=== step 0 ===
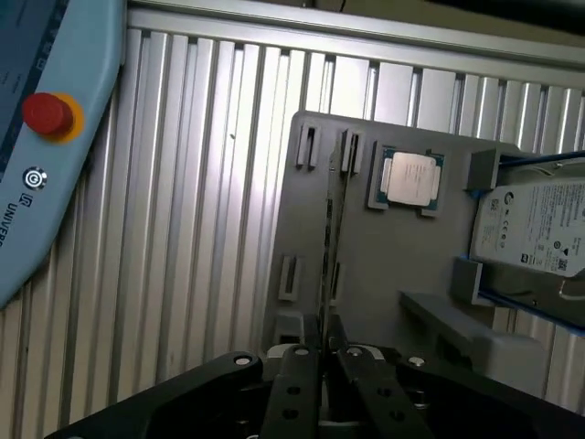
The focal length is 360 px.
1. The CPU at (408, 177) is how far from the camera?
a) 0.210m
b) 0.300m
b
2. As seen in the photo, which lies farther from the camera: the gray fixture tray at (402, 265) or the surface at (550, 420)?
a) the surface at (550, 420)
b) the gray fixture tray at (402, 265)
b
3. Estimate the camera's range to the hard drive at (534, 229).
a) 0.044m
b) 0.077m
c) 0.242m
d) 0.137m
c
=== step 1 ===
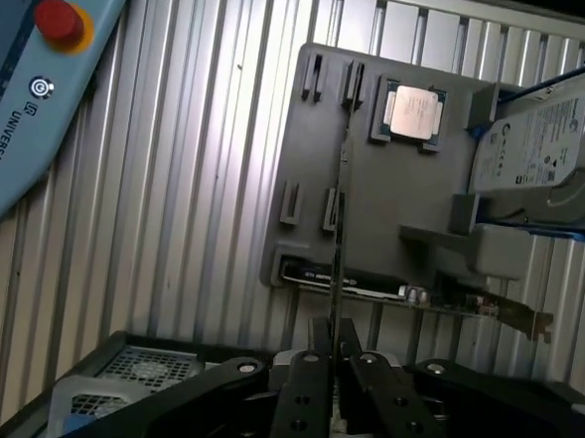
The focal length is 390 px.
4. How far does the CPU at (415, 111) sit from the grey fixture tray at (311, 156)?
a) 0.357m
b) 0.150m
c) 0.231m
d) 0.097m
d
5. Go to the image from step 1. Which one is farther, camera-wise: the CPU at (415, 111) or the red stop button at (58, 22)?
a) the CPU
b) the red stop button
a
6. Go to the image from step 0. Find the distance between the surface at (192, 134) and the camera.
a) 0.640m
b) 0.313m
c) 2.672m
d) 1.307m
b
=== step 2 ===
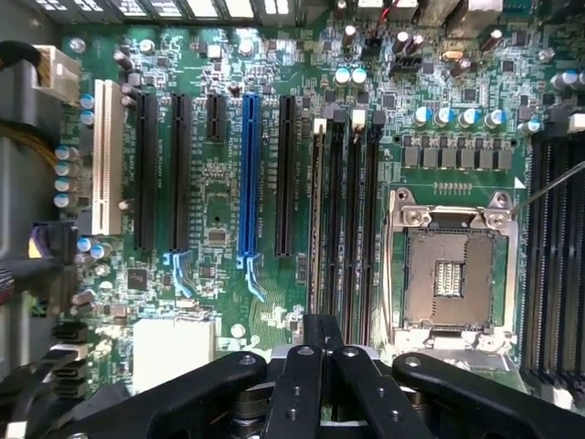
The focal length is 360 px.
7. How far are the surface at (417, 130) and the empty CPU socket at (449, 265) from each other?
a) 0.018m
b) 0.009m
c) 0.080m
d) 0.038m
c
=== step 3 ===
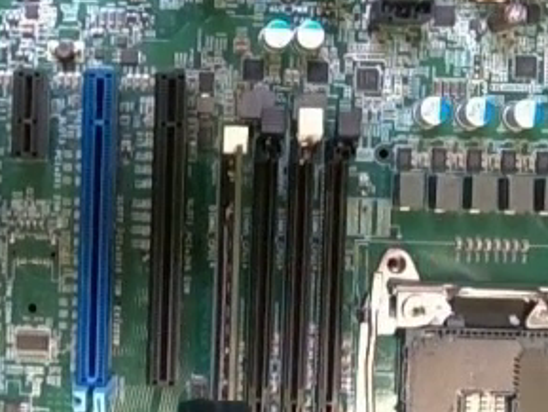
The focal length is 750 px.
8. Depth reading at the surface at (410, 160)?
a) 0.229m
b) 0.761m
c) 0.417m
a
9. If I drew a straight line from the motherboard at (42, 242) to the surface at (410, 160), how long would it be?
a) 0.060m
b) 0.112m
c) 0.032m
b
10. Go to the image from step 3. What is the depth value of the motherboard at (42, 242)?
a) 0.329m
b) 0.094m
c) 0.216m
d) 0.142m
c
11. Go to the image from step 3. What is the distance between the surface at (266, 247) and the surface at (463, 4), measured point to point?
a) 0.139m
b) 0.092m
b
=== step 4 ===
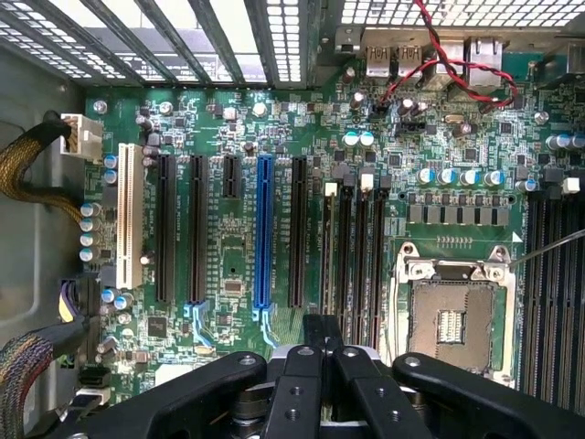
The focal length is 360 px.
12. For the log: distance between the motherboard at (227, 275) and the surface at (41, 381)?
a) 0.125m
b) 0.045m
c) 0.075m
a
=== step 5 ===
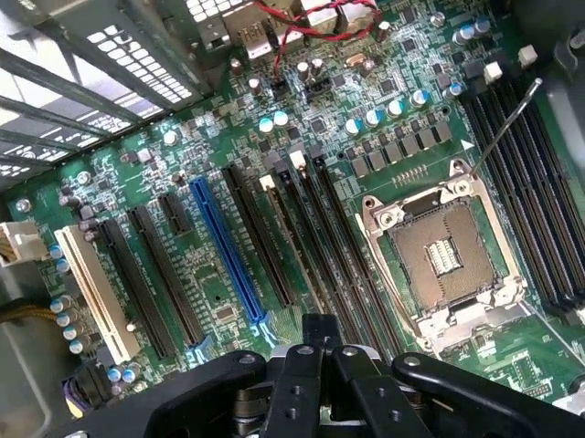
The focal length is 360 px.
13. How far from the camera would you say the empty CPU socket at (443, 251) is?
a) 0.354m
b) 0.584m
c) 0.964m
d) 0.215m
d
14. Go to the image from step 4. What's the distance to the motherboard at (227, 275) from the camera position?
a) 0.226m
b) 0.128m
a
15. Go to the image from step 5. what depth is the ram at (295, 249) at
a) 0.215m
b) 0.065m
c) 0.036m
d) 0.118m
a
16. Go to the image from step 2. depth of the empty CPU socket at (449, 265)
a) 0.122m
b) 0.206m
b
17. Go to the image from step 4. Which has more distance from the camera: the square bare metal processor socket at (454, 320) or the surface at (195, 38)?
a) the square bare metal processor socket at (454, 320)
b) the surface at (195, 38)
a
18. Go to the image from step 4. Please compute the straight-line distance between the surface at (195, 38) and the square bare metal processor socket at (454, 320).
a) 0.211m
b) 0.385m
a
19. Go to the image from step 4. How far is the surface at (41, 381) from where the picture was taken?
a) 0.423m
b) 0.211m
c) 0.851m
b
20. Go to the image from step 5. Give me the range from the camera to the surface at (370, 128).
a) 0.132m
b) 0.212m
b
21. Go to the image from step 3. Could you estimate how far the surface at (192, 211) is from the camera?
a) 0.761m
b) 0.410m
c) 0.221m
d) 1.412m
c
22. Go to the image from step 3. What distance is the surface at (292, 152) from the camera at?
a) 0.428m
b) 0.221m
b
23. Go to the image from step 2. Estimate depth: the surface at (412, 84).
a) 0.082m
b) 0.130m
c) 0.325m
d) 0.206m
d
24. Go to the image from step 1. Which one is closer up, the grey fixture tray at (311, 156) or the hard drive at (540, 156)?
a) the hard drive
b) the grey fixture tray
a
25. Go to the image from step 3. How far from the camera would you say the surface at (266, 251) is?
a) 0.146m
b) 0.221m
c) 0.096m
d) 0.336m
b
